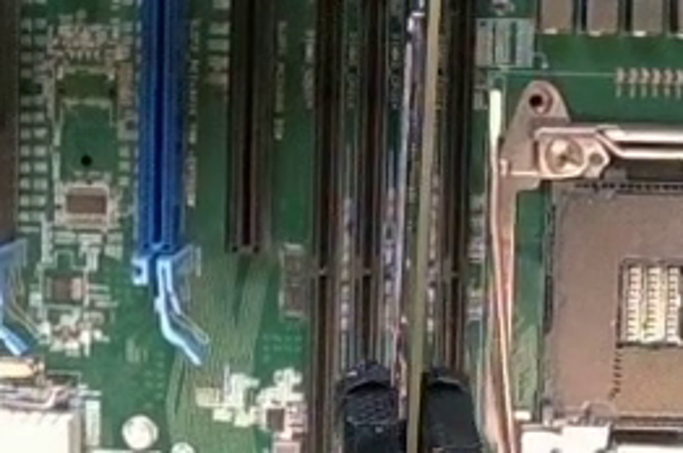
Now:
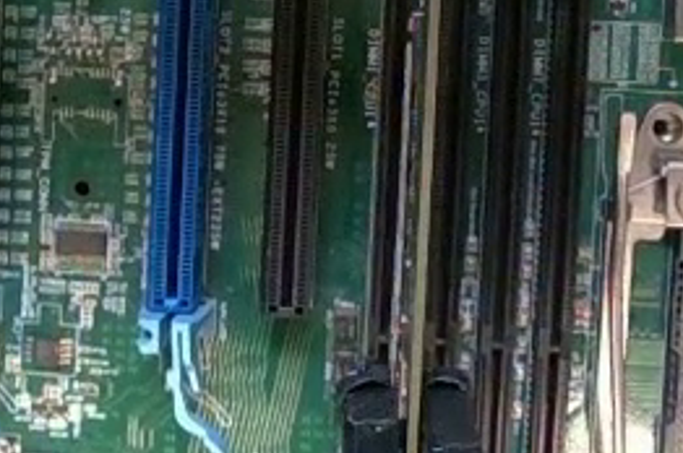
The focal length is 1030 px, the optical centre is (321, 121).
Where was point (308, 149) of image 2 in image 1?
[260, 125]
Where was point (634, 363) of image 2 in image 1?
[519, 285]
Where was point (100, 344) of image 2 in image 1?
[103, 283]
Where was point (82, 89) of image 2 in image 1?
[83, 83]
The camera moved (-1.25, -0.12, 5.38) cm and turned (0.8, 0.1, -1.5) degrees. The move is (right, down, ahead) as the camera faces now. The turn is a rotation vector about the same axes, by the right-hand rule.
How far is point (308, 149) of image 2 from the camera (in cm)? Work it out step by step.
Same point in image 1: (260, 125)
Lens distortion: small
With the camera's turn undone = (260, 125) rotated by (-0.8, -0.1, 1.5) degrees = (258, 138)
Parallax in x = 258 - 308 = -50 px
Pixels from centre = 258 - 321 = -63 px
Depth = (focal length * move right - pixels from centre * move ahead) / parallax = (1030 * (-1.25) - (-63) * 5.38) / (-50) = (-1287.5 - (-338.94)) / (-50) = -948.56 / (-50) = 19.0 cm
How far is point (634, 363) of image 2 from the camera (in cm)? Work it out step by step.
Same point in image 1: (519, 285)
Lens distortion: small
With the camera's turn undone = (519, 285) rotated by (-0.8, -0.1, 1.5) degrees = (513, 305)
Parallax in x = 513 - 634 = -121 px
Pixels from centre = 513 - 321 = 192 px
Depth = (focal length * move right - pixels from centre * move ahead) / parallax = (1030 * (-1.25) - 192 * 5.38) / (-121) = (-1287.5 - 1032.96) / (-121) = -2320.46 / (-121) = 19.2 cm
